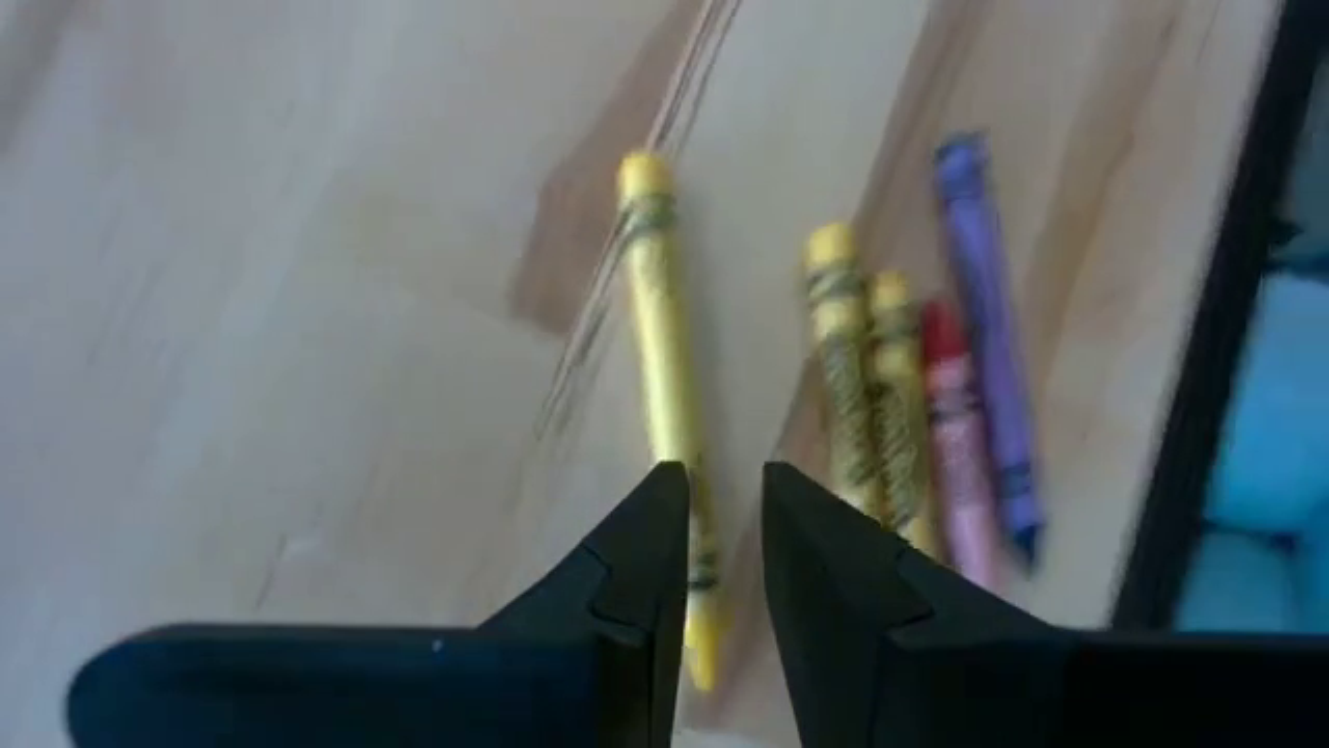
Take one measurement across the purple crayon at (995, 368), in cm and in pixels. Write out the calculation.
True span ≈ 9.3 cm
Edge pixels: (956, 137), (1029, 563)
Span in the image = sqrt((1029 - 956)^2 + (563 - 137)^2) = 432 px
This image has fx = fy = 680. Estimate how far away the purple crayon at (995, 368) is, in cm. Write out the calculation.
Distance = focal length * true span / span in the image = 680 * 9.3 / 432 = 14.6 cm
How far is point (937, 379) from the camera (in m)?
0.14
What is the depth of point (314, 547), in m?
0.10
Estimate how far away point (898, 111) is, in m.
0.14
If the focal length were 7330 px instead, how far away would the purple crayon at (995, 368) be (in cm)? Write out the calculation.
Distance = focal length * true span / span in the image = 7330 * 9.3 / 432 = 157.8 cm
